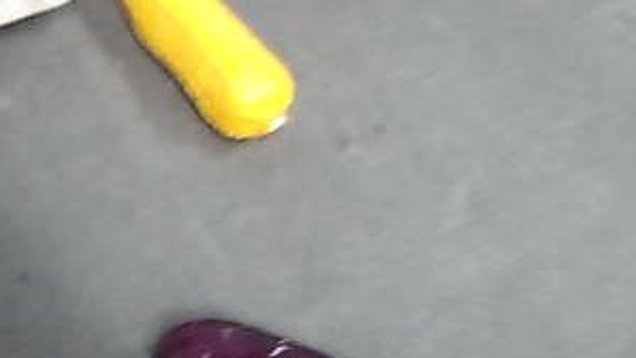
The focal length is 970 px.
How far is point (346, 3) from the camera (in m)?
0.596
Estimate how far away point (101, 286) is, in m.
0.478
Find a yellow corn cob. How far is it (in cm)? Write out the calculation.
Position in the image: (237, 84)
Opposite edges: (171, 71), (233, 13)
Size in the image = √((233 - 171)² + (71 - 13)²) = 85 px
Physical size ≈ 4.6 cm
Distance = focal length × physical size / size in the image = 970 × 4.6 / 85 = 52.5 cm
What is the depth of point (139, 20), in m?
0.536
